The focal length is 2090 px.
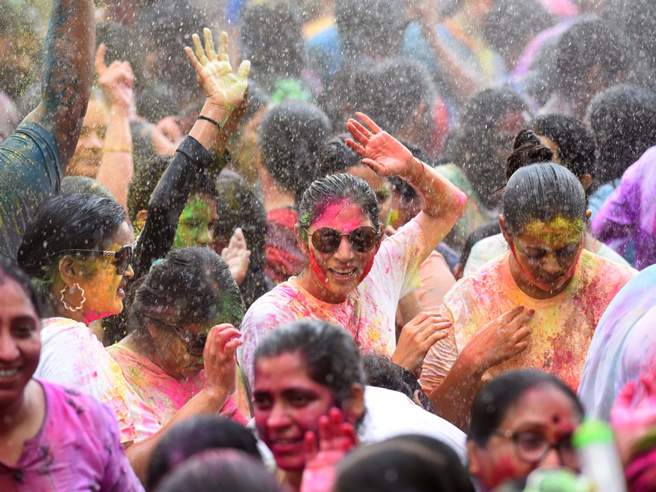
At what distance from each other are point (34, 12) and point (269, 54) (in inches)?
69.6

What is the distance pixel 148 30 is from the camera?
15141 mm

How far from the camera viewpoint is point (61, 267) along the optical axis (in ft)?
22.1

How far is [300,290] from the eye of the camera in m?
7.76

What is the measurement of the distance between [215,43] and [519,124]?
17.9 feet

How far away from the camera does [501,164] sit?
11.9 meters

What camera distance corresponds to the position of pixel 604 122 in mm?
11504

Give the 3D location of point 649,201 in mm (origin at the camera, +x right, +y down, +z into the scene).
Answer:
(1353, -187, 8808)

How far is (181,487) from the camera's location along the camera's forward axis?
153 inches

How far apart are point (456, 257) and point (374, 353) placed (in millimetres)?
3807

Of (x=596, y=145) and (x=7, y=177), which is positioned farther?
(x=596, y=145)

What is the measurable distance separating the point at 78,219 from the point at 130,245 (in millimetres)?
345

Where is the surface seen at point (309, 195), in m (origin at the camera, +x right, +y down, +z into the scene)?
(-0.07, -0.19, 8.02)

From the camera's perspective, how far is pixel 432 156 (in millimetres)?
14901

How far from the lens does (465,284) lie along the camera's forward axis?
26.0 ft

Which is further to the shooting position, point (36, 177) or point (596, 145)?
point (596, 145)

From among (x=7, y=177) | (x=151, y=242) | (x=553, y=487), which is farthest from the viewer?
(x=151, y=242)

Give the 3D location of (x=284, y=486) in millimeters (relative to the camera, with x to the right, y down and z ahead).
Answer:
(-107, 588, 5116)

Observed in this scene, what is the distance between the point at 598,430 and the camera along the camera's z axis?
3.44 metres

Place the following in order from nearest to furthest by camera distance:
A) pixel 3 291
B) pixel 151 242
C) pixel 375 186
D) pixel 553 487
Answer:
1. pixel 553 487
2. pixel 3 291
3. pixel 151 242
4. pixel 375 186

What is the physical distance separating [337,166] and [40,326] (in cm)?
450

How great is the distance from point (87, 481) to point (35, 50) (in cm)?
894
